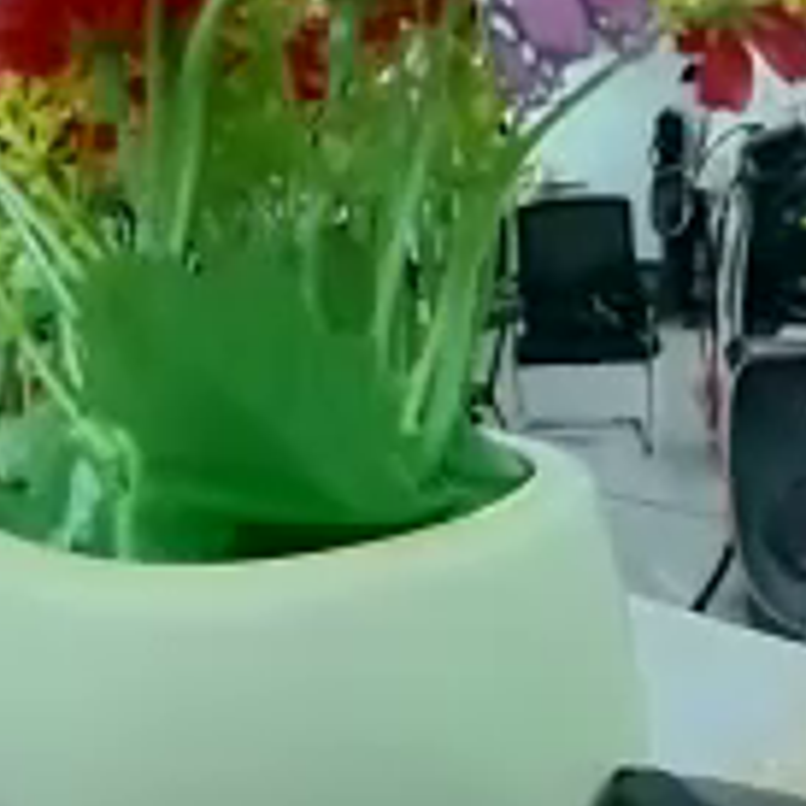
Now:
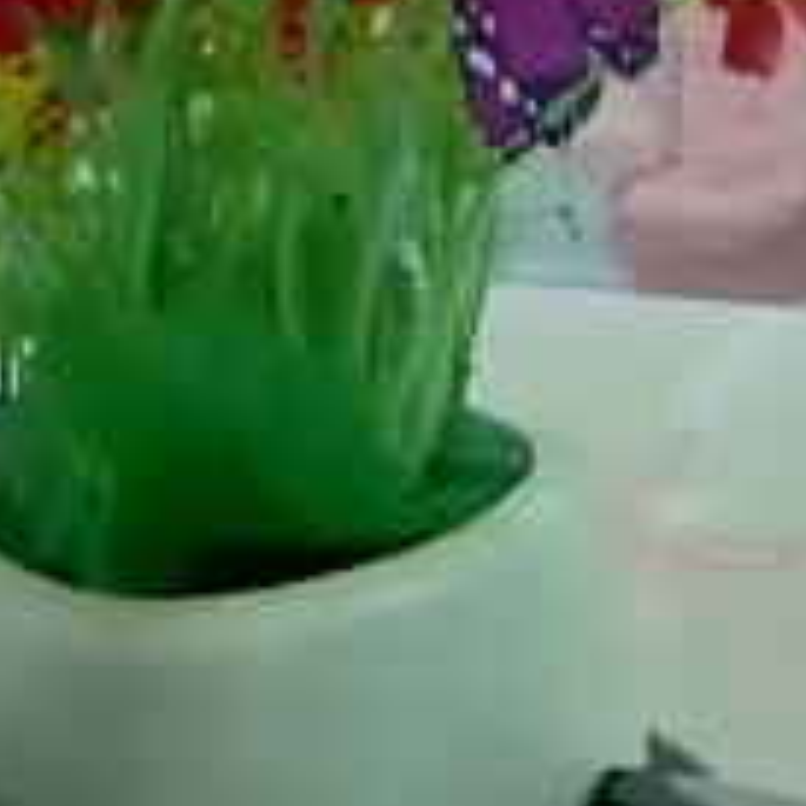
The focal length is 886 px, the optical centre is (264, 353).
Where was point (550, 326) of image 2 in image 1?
out of view
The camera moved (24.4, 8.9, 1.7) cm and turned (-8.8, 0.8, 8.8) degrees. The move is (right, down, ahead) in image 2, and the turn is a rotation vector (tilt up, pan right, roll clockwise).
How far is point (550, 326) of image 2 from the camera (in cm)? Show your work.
Match in image 1: out of view, so can't triangulate
Depth by eye: about 38.3 cm
